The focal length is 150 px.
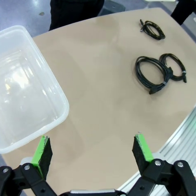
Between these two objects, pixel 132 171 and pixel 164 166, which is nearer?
pixel 164 166

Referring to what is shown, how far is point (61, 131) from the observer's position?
15.83 inches

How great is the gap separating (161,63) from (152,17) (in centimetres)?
39.7

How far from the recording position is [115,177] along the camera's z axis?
1.275 ft

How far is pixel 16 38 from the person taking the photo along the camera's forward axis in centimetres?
38.5

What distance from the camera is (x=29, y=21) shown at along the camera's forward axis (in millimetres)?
1621

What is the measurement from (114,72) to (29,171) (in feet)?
1.56

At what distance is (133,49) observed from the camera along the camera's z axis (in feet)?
1.97

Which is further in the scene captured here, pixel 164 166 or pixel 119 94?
pixel 119 94

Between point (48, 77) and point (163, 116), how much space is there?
1.372 ft

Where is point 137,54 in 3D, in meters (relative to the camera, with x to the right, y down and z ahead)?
(0.170, -0.187, 0.598)

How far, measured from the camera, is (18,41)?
39.8 cm

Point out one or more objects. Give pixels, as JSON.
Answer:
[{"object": "clear tub", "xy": [52, 83]}]

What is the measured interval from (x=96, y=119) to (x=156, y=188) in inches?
17.73

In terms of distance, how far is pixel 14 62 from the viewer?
433 millimetres

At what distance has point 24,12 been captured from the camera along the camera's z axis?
166.5 centimetres

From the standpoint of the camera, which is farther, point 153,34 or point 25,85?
point 153,34

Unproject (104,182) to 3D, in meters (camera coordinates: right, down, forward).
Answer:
(0.020, 0.239, 0.376)
